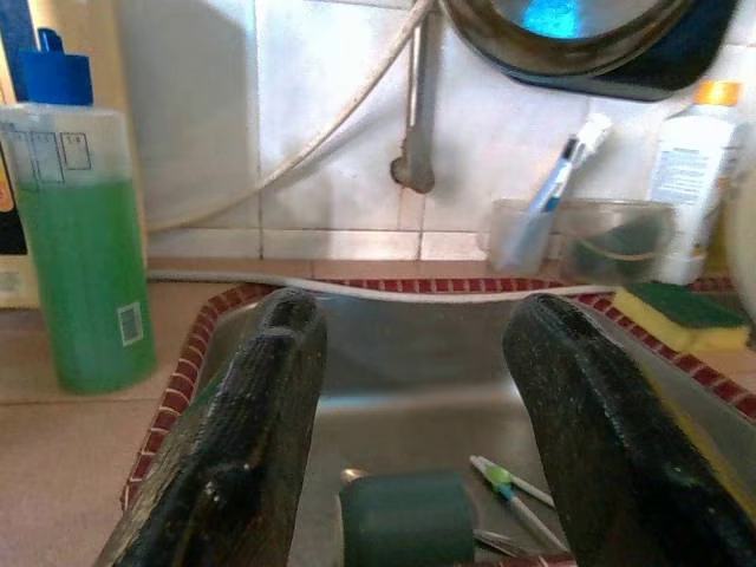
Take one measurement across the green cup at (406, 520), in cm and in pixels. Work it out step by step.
True span: about 9.5 cm
Opposite edges: (343, 523), (475, 517)
Span in pixels = sqrt((475 - 343)^2 + (523 - 517)^2) = 132 px
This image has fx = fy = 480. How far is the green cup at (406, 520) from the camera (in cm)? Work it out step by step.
Depth = focal length * true span / span in pixels = 480 * 9.5 / 132 = 34.5 cm
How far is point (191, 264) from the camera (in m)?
0.518
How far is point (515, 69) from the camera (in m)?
0.502
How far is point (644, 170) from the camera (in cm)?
60.0
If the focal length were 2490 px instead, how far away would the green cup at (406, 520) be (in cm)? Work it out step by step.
Depth = focal length * true span / span in pixels = 2490 * 9.5 / 132 = 179.2 cm
